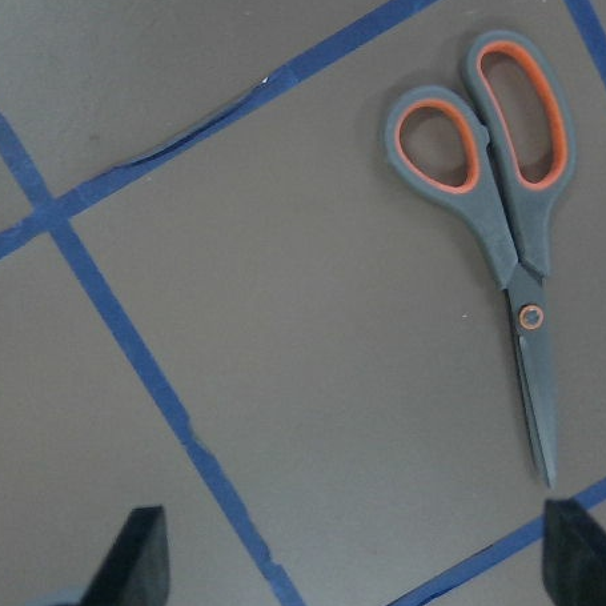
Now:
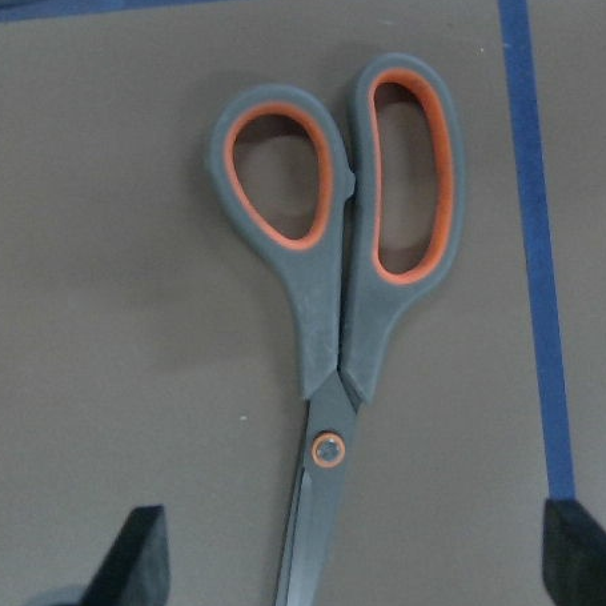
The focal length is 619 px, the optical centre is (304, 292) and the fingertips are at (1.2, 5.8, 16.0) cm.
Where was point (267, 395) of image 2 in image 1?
[476, 295]
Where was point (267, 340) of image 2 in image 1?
[463, 259]
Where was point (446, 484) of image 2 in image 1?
out of view
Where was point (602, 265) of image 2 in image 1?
out of view
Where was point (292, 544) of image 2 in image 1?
[527, 387]
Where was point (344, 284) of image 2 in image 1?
[504, 203]
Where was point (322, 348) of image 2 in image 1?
[504, 250]
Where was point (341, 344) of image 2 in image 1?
[516, 243]
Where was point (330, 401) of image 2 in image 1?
[521, 284]
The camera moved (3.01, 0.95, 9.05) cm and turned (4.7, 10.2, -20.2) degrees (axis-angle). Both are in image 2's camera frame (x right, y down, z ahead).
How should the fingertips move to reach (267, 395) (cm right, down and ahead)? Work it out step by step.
Match in image 1: (476, 295)
Lens distortion: small
Without the rotation = (476, 295) rotated by (-4.7, -10.2, 20.2) degrees = (345, 383)
Disparity in x = 345 − 267 = 78 px
Pixels from centre = 345 − 304 = 41 px
Depth = (focal length × move right − pixels from centre × move ahead) / disparity = (619 × 3.01 − 41 × 9.05) / 78 = (1863.19 − 371.05) / 78 = 1492.14 / 78 = 19.1 cm
Right of the camera = (x − centre x) × depth / focal length = (267 − 304) × 19.1 / 619 = -1.1 cm
Down from the camera = (y − centre y) × depth / focal length = (395 − 292) × 19.1 / 619 = 3.2 cm
Offset = (right, down, depth) − fingertips = (-1.1, 3.2, 19.1) − (1.2, 5.8, 16.0) = (-2.3, -2.6, 3.1) cm
Between the fingers? no
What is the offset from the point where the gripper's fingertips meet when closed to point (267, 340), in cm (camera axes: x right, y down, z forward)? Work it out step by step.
Match in image 1: (463, 259)
Lens distortion: small
Without the rotation = (463, 259) rotated by (-4.7, -10.2, 20.2) degrees = (345, 346)
Disparity in x = 345 − 267 = 78 px
Pixels from centre = 345 − 304 = 41 px
Depth = (focal length × move right − pixels from centre × move ahead) / disparity = (619 × 3.01 − 41 × 9.05) / 78 = (1863.19 − 371.05) / 78 = 1492.14 / 78 = 19.1 cm
Right of the camera = (x − centre x) × depth / focal length = (267 − 304) × 19.1 / 619 = -1.1 cm
Down from the camera = (y − centre y) × depth / focal length = (340 − 292) × 19.1 / 619 = 1.5 cm
Offset = (right, down, depth) − fingertips = (-1.1, 1.5, 19.1) − (1.2, 5.8, 16.0) = (-2.3, -4.3, 3.1) cm
Between the fingers? no
